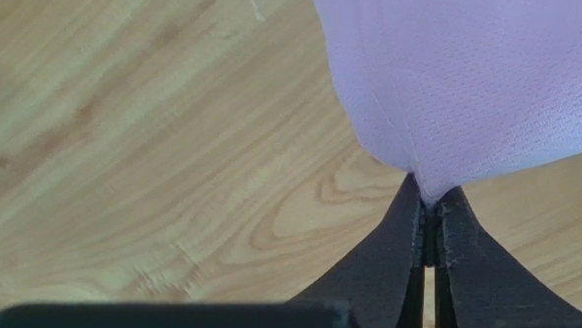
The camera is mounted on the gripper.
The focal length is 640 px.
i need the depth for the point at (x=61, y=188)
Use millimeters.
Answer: 299
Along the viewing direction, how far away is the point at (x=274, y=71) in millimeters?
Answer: 230
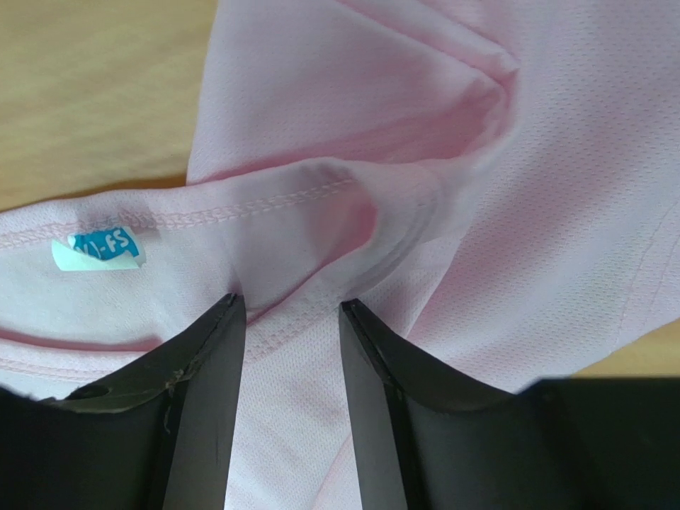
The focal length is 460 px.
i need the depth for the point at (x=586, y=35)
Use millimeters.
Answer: 111
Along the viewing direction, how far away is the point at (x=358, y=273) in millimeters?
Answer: 138
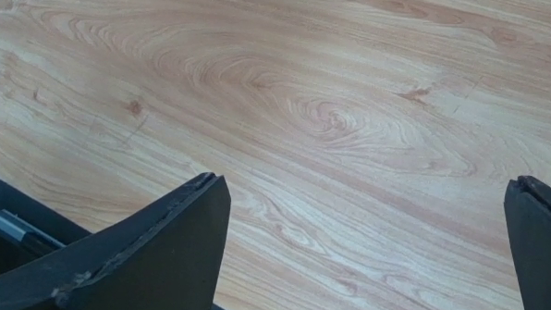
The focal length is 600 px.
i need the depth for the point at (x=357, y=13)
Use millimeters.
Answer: 458
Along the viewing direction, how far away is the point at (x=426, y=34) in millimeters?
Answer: 426
